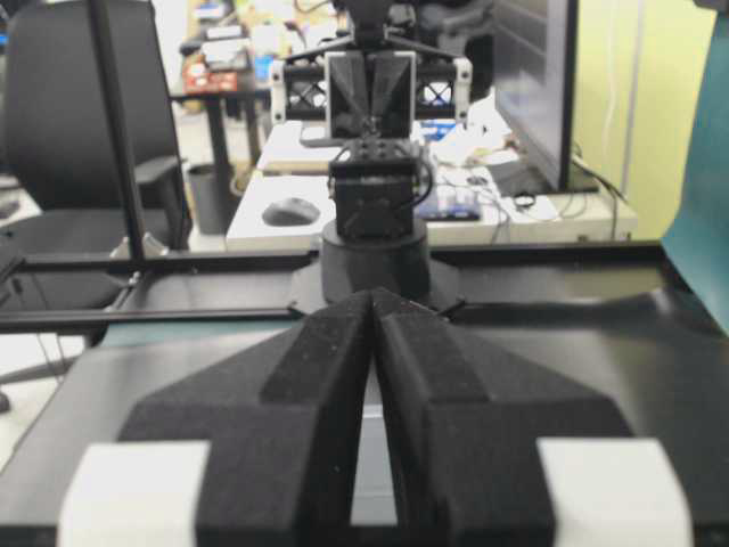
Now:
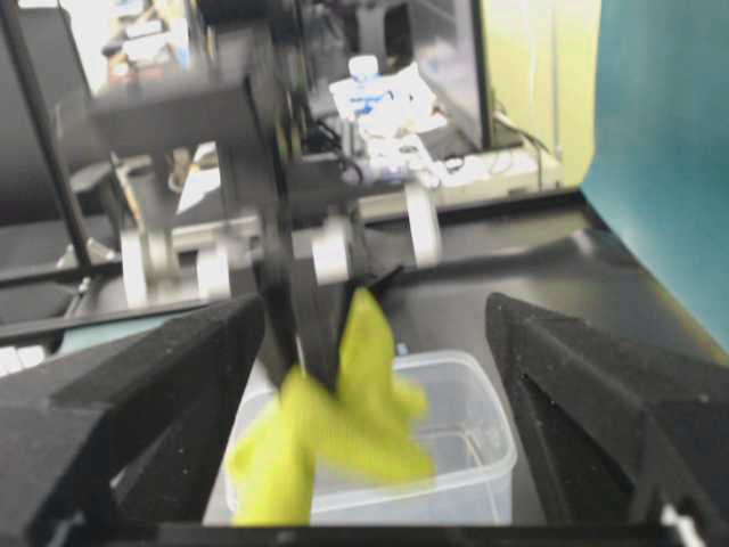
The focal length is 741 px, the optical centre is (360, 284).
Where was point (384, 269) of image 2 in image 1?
[446, 302]
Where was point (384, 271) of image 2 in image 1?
[446, 305]
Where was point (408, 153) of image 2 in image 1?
[477, 184]
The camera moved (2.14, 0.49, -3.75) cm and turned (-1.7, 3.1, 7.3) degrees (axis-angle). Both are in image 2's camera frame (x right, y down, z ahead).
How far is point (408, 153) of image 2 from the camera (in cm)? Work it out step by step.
Same point in image 1: (477, 184)
Lens distortion: small
With the camera's turn undone = (477, 184) rotated by (1.7, -3.1, -7.3) degrees = (422, 151)
Disparity in x = 422 - 408 = 14 px
Pixels from centre = 422 - 360 = 62 px
Depth = (focal length * move right - pixels from centre * move ahead) / disparity = (741 * 2.14 - 62 * (-3.75)) / 14 = (1585.74 - (-232.5)) / 14 = 1818.24 / 14 = 129.9 cm
